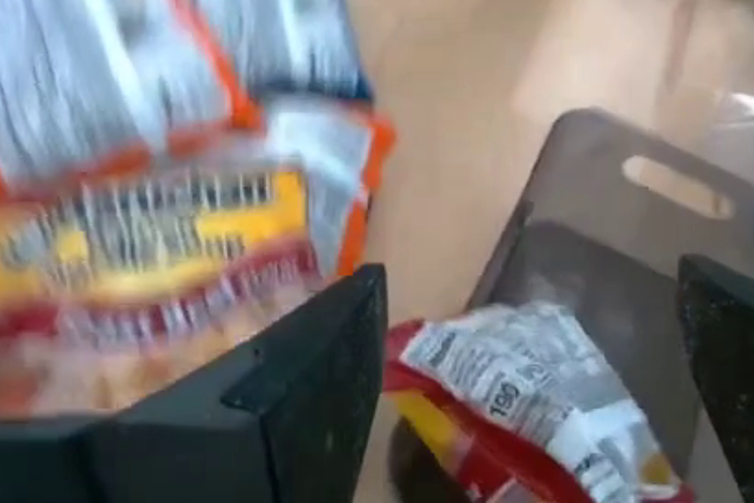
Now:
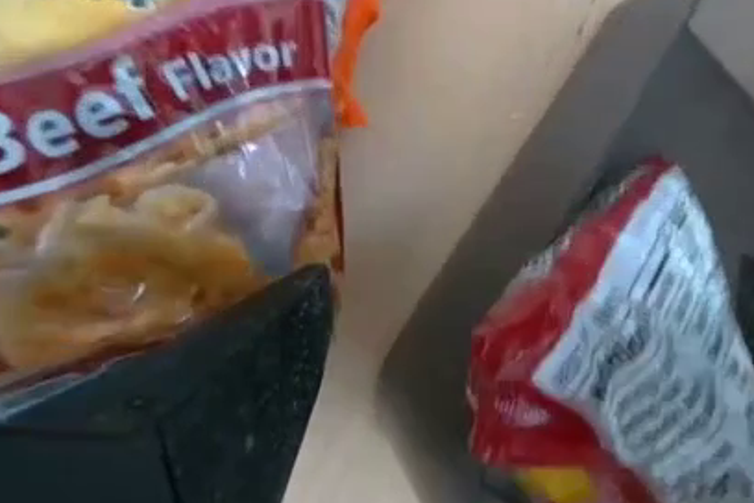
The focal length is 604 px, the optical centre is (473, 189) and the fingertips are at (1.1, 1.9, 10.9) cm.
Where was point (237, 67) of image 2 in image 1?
[276, 276]
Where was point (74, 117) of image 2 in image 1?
[211, 301]
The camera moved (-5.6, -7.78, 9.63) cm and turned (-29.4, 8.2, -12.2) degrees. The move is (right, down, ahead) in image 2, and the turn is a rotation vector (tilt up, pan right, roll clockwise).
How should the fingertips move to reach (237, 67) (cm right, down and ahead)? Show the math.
In image 1: (276, 276)
Lens distortion: small
With the camera's turn undone = (276, 276) rotated by (29.4, -8.2, 12.2) degrees = (172, -111)
Shift in y = -111 - 67 = -178 px
Pixels from centre = -111 - 189 = -300 px
Depth = (focal length · move down - pixels from centre · move ahead) / shift = (604 · (-7.78) - (-300) · 9.63) / (-178) = (-4699.12 - (-2889)) / (-178) = -1810.12 / (-178) = 10.2 cm
Right of the camera = (x - centre x) · depth / focal length = (237 - 473) · 10.2 / 604 = -4.0 cm
Down from the camera = (y - centre y) · depth / focal length = (67 - 189) · 10.2 / 604 = -2.1 cm
Offset = (right, down, depth) - fingertips = (-4.0, -2.1, 10.2) - (1.1, 1.9, 10.9) = (-5.1, -4.0, -0.7) cm
Is that point where the fingertips would close? no
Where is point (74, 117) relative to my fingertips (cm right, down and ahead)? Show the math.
In image 1: (211, 301)
Lens distortion: small
With the camera's turn undone = (211, 301) rotated by (29.4, -8.2, 12.2) degrees = (93, -100)
Shift in y = -100 - 117 = -217 px
Pixels from centre = -100 - 189 = -289 px
Depth = (focal length · move down - pixels from centre · move ahead) / shift = (604 · (-7.78) - (-289) · 9.63) / (-217) = (-4699.12 - (-2783.07)) / (-217) = -1916.05 / (-217) = 8.8 cm
Right of the camera = (x - centre x) · depth / focal length = (74 - 473) · 8.8 / 604 = -5.8 cm
Down from the camera = (y - centre y) · depth / focal length = (117 - 189) · 8.8 / 604 = -1.0 cm
Offset = (right, down, depth) - fingertips = (-5.8, -1.0, 8.8) - (1.1, 1.9, 10.9) = (-6.9, -2.9, -2.1) cm
Is that point where the fingertips would close? no
